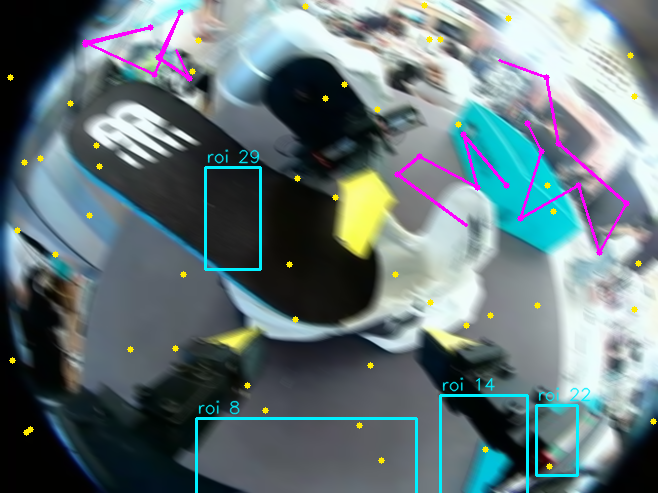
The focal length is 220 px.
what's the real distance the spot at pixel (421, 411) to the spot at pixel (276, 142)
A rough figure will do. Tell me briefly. Best guess: 48 centimeters.
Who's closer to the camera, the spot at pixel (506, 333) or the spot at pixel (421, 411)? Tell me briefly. The closer one is the spot at pixel (421, 411).
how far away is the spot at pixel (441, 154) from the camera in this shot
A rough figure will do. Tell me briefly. The depth is 45 centimeters.
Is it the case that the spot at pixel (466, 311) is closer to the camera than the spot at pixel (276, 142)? yes
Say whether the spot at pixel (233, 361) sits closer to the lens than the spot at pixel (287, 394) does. yes
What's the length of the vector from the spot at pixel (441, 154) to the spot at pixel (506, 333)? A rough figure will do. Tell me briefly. Somewhere around 42 centimeters.
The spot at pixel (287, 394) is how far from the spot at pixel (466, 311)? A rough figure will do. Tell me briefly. I get 21 centimeters.
